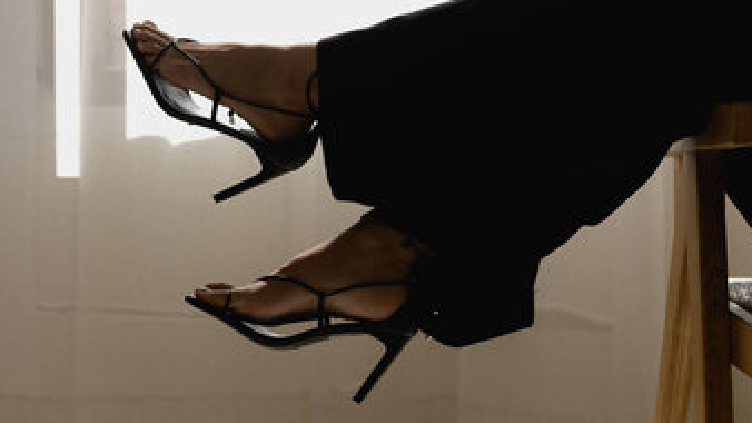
the chair armrest at (x=728, y=128) distance from viewpoint: 7.1 ft
est. distance the chair armrest at (x=728, y=128) to the black strappy sandal at (x=323, y=328): 1.5 ft
the black strappy sandal at (x=323, y=328) depth from viewpoint: 7.6 ft
